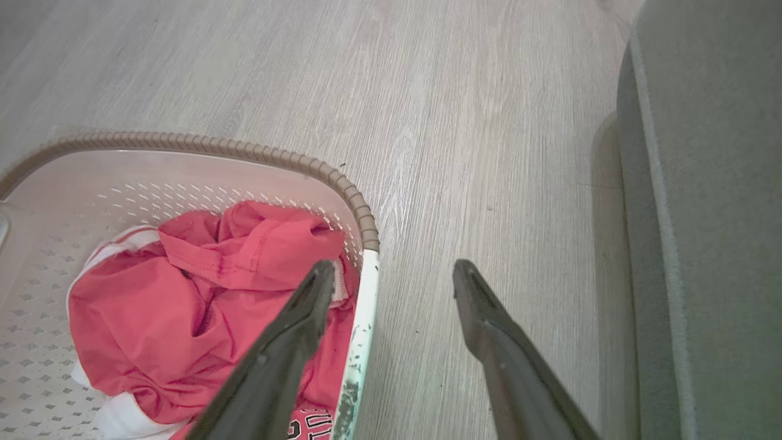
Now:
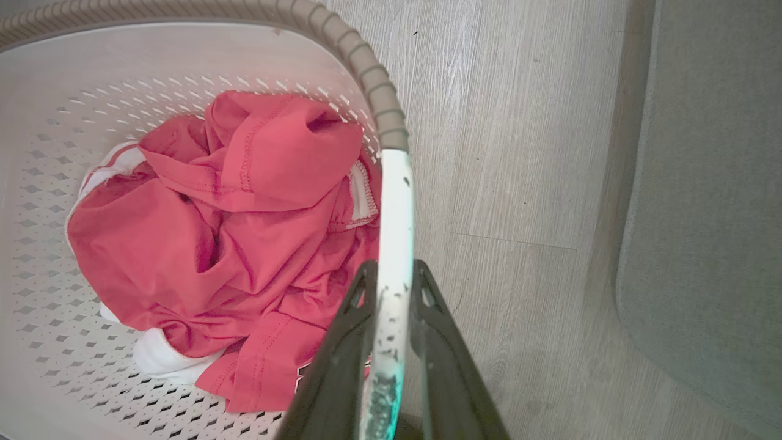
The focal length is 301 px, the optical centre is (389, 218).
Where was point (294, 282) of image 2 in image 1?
out of view
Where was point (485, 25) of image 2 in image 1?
[427, 164]
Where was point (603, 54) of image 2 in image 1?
[571, 207]
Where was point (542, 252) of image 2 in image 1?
out of view
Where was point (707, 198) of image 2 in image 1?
out of view
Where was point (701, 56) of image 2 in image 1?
out of view
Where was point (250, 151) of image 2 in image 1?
moved
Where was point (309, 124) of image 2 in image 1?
moved
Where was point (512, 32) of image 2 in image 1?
[459, 174]
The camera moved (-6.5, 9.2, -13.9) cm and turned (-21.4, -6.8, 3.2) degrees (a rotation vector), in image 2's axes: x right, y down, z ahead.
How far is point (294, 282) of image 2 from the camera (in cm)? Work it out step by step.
Same point in image 1: out of view, so can't triangulate
Estimated depth ≈ 20.8 cm
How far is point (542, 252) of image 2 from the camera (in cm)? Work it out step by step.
Same point in image 1: out of view, so can't triangulate
Estimated depth ≈ 44.9 cm
